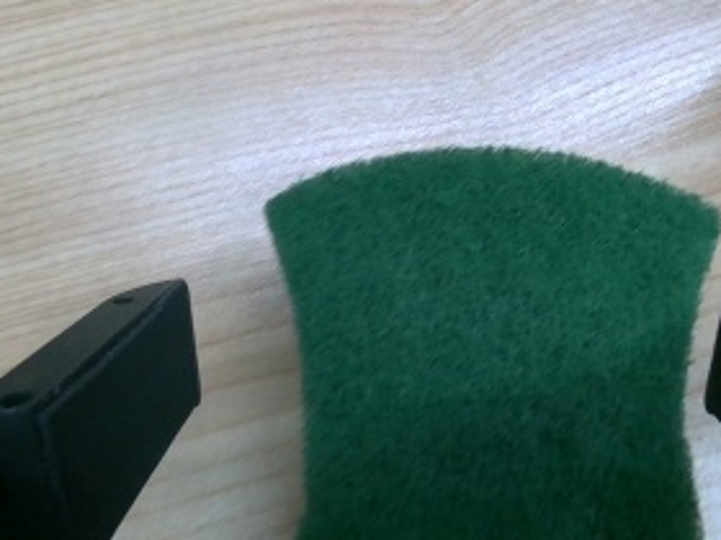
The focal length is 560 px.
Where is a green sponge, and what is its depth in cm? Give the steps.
Position in the image: (493, 268)
Endpoints: (305, 365), (683, 365)
Size in the image = 683 - 305 = 378 px
Physical size ≈ 5.9 cm
Distance = focal length * physical size / size in the image = 560 * 5.9 / 378 = 8.7 cm
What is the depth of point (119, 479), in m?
0.07
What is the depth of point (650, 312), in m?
0.09
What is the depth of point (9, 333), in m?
0.12
